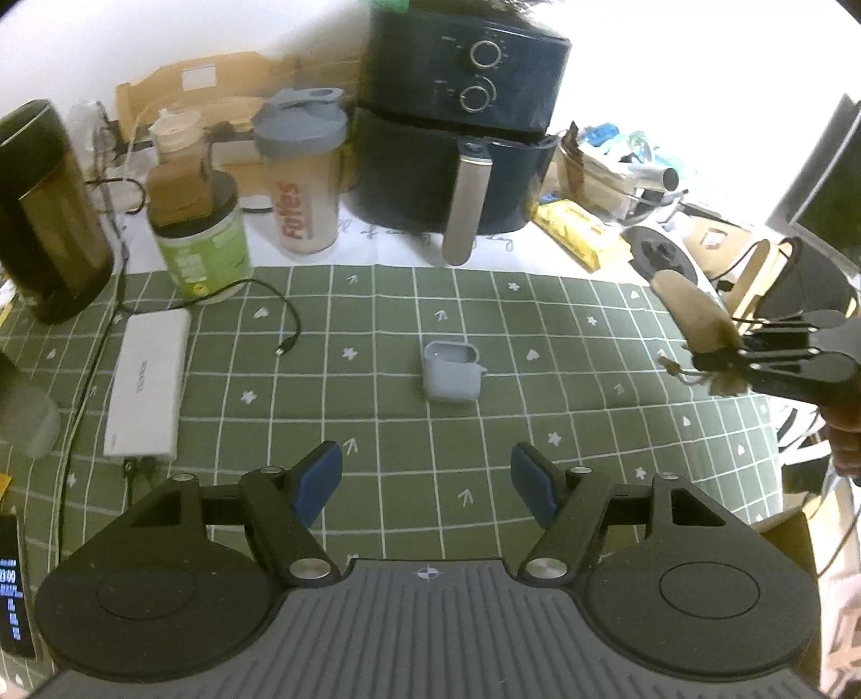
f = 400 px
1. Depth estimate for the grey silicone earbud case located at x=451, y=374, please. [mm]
About 369 mm.
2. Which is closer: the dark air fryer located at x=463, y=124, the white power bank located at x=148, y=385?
The white power bank.
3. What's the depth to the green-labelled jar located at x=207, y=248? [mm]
About 340 mm.
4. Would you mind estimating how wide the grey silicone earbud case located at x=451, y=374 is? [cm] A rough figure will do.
About 6 cm.
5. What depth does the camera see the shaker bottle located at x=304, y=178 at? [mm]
About 352 mm.
